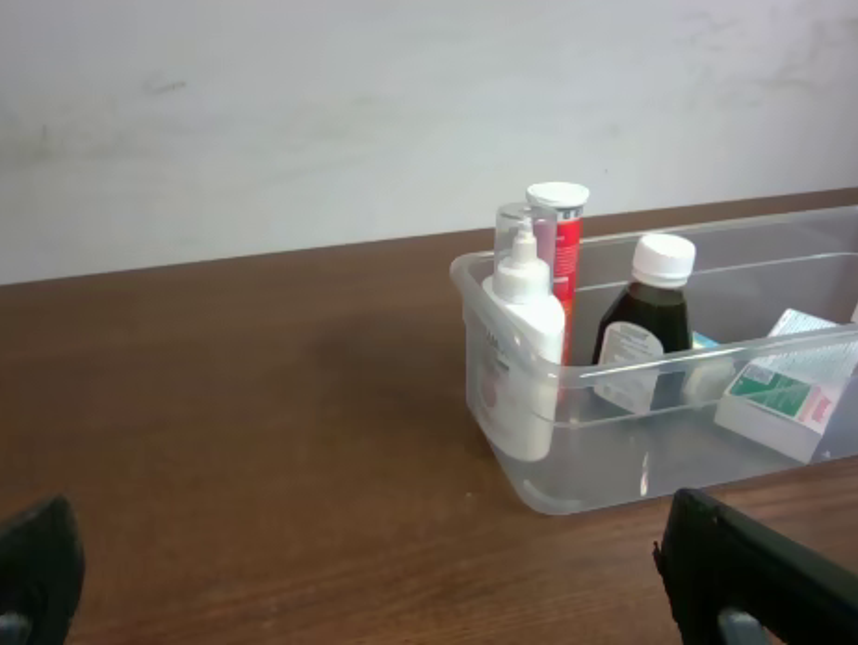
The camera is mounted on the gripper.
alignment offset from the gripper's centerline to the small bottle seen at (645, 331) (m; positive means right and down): [0.148, 0.084]
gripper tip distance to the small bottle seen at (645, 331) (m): 0.280
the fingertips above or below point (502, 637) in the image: above
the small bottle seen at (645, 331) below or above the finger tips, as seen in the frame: above
